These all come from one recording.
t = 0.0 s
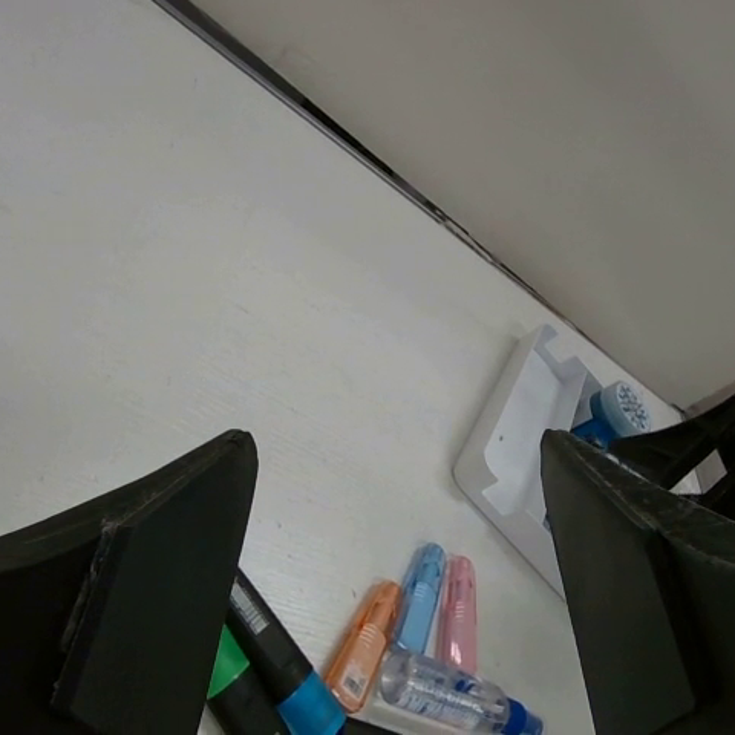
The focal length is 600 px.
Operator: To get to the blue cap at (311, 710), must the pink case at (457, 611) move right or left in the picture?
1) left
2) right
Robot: 1) left
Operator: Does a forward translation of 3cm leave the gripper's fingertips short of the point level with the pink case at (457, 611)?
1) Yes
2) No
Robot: 1) Yes
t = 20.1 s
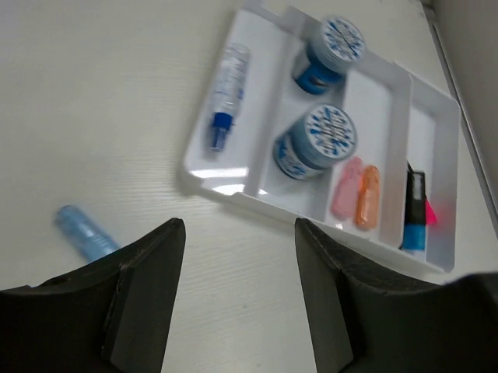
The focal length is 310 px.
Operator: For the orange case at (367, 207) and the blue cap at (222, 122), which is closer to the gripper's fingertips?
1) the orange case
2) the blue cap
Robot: 2) the blue cap
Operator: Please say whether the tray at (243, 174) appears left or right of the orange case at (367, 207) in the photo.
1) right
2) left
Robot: 2) left
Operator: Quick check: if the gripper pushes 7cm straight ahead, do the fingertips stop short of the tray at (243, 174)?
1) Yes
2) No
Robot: 1) Yes
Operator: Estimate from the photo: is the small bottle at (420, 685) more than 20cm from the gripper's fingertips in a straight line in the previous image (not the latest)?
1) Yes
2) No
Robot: 1) Yes
